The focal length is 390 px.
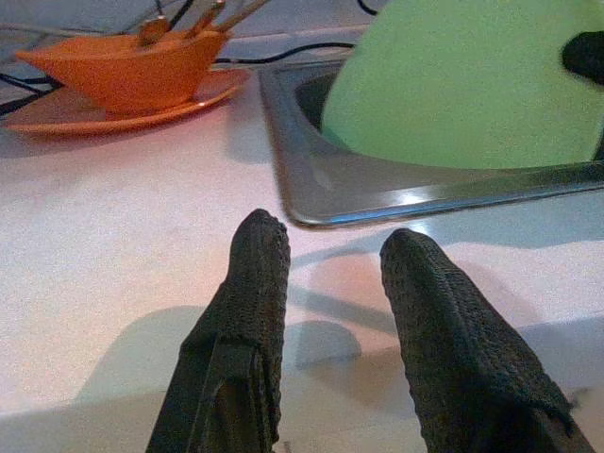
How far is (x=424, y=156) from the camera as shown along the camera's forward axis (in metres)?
0.228

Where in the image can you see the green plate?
[472, 85]

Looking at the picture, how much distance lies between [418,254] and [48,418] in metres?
0.117

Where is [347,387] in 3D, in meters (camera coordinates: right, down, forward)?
(0.013, 0.050, 0.120)

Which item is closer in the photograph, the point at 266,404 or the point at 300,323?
the point at 266,404

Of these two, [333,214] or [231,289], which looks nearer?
[231,289]

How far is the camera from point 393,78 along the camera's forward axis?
0.774ft

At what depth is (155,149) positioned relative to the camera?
28.4 centimetres

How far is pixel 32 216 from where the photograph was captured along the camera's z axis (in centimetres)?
20.7

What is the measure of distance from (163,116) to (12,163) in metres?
0.116

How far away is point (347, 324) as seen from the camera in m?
0.125

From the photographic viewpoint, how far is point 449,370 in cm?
6.4

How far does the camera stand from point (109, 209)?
0.205 m

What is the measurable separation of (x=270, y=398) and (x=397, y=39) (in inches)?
9.05

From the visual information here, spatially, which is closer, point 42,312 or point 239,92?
point 42,312

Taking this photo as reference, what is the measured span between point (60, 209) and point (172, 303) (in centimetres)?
11.8

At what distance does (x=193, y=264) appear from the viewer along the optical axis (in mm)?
159

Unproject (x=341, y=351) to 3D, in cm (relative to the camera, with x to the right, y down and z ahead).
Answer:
(1.1, 3.7, 11.6)
